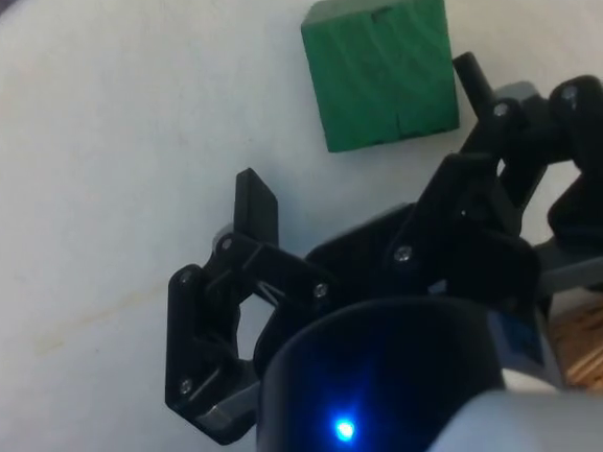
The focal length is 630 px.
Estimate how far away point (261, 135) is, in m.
0.292
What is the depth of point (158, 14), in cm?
27.3
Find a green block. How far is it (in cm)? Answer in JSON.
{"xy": [376, 44], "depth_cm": 21.7}
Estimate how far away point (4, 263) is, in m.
0.349
